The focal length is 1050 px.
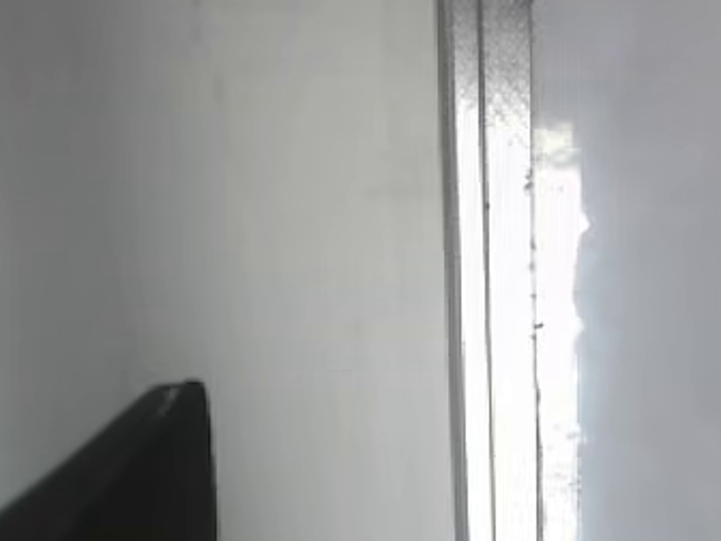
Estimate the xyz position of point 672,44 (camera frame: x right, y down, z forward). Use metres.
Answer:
(0.066, -0.048, 0.217)

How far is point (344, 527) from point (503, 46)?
0.414ft

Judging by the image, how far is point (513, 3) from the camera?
0.215m

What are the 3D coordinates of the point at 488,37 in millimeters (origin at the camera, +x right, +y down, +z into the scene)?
(27, -49, 218)

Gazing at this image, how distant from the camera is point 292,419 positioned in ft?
0.849

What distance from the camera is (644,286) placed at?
0.238 meters

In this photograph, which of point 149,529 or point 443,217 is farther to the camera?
point 443,217

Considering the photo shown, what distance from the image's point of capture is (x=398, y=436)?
0.260 metres

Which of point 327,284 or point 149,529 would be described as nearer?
point 149,529

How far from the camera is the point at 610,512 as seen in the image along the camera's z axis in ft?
0.854

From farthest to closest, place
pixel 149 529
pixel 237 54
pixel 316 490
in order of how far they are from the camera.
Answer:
pixel 316 490, pixel 237 54, pixel 149 529

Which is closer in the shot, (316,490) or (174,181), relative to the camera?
(174,181)

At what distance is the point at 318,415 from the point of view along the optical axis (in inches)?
10.17

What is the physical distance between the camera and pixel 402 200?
0.238 m

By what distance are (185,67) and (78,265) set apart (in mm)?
52

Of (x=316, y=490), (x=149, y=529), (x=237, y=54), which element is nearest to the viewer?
(x=149, y=529)

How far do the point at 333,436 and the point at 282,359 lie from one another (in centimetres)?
2.4

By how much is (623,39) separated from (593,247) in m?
0.047

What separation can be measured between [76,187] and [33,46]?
1.26 inches

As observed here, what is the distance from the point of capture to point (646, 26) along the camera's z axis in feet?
0.709

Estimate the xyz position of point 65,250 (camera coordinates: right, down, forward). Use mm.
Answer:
(-66, -5, 244)

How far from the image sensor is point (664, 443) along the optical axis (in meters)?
0.253

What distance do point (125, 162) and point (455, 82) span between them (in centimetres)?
7.5
